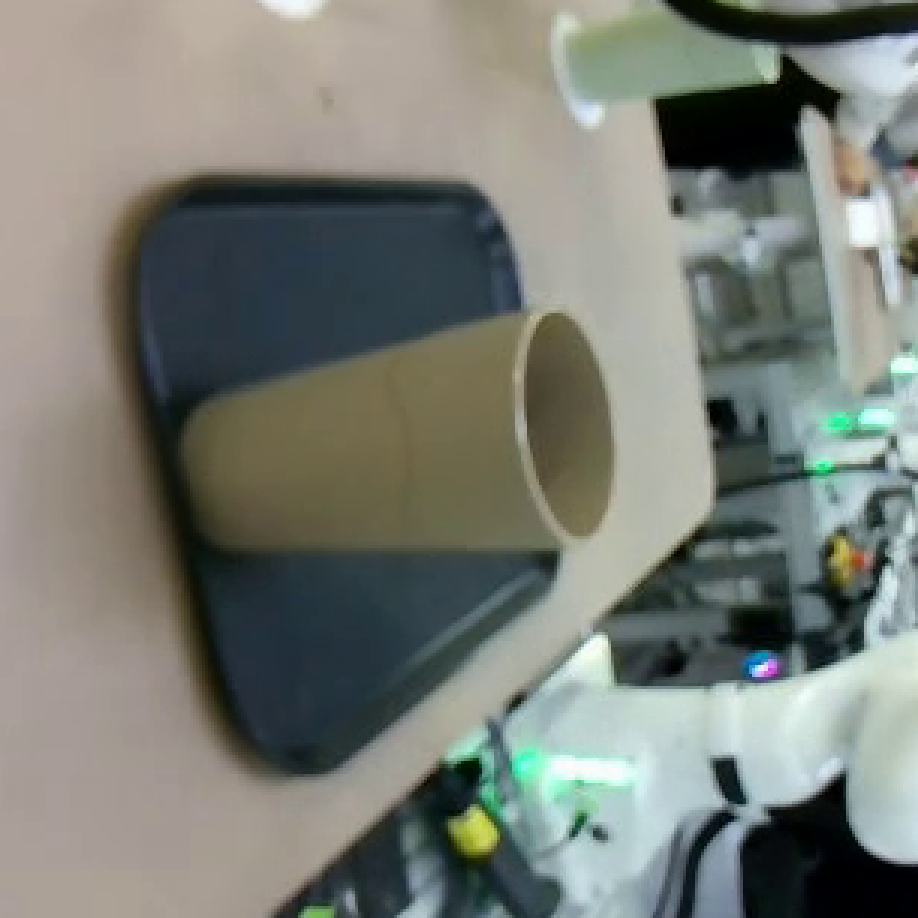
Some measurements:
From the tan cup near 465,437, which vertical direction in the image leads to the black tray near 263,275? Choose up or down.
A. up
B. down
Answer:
A.
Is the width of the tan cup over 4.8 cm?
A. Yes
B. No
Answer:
A.
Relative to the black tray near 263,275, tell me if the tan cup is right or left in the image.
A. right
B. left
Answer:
A.
